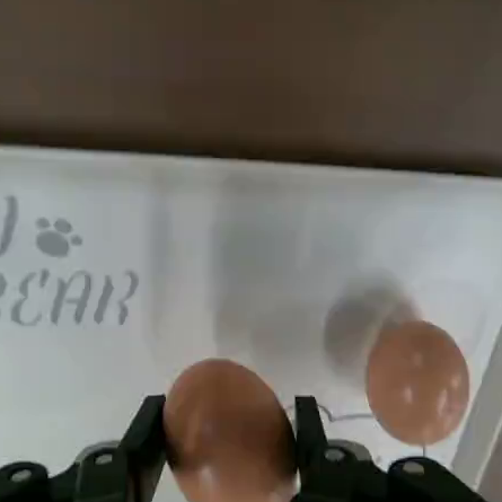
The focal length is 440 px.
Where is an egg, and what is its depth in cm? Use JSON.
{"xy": [417, 372], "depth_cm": 18.0}
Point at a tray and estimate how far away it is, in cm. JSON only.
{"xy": [67, 276], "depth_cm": 16.7}
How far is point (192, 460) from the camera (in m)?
0.129
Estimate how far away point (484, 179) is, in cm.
17.7
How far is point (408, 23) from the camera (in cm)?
15.5
